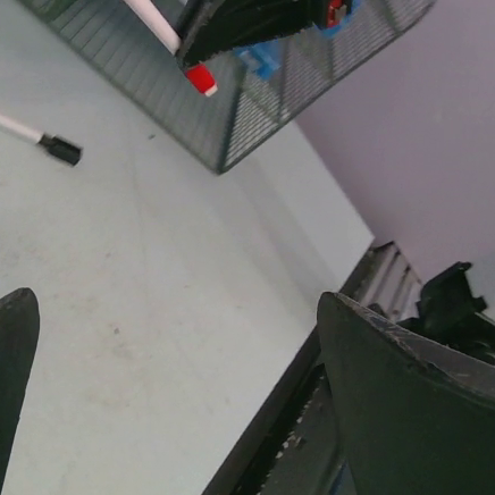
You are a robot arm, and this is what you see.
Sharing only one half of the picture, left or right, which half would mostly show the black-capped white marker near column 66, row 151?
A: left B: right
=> A
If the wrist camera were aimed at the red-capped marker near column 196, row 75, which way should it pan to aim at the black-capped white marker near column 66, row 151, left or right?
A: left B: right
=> A
